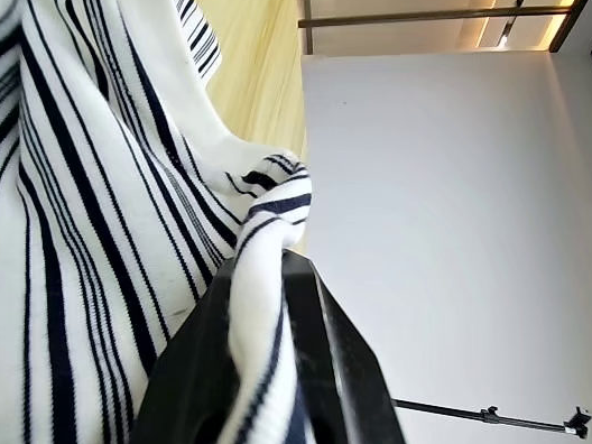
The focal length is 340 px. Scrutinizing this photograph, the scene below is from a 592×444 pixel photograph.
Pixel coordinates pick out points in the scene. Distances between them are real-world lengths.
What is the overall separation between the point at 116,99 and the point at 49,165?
30 millimetres

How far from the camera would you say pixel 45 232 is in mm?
91

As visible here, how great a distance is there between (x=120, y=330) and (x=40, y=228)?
3.8 centimetres

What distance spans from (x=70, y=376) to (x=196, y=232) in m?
0.05

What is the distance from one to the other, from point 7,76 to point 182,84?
54 millimetres

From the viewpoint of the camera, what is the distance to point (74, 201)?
0.09 meters

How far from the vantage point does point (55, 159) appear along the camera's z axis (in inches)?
3.64

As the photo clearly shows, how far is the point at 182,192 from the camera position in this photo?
0.10m

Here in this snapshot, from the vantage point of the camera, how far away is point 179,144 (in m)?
0.11

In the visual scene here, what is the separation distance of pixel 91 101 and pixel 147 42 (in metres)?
0.03

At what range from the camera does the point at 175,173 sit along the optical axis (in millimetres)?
107

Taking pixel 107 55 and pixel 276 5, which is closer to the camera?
pixel 107 55

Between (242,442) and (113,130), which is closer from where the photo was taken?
(242,442)

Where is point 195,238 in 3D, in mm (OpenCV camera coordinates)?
(-29, 5, 96)

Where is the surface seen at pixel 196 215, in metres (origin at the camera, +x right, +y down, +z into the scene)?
(-0.030, -0.002, 0.101)

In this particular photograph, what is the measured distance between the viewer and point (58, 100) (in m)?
0.10

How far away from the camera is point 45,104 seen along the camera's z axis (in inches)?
3.82

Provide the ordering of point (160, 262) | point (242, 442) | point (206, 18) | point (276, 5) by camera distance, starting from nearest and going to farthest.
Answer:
point (242, 442) < point (160, 262) < point (206, 18) < point (276, 5)

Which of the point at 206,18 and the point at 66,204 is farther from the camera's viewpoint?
the point at 206,18

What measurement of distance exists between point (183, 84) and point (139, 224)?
0.05 metres

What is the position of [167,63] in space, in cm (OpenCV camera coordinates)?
(-4.3, -5.3, 11.5)

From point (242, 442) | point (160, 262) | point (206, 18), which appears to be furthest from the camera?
point (206, 18)

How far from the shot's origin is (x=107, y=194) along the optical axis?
92 mm
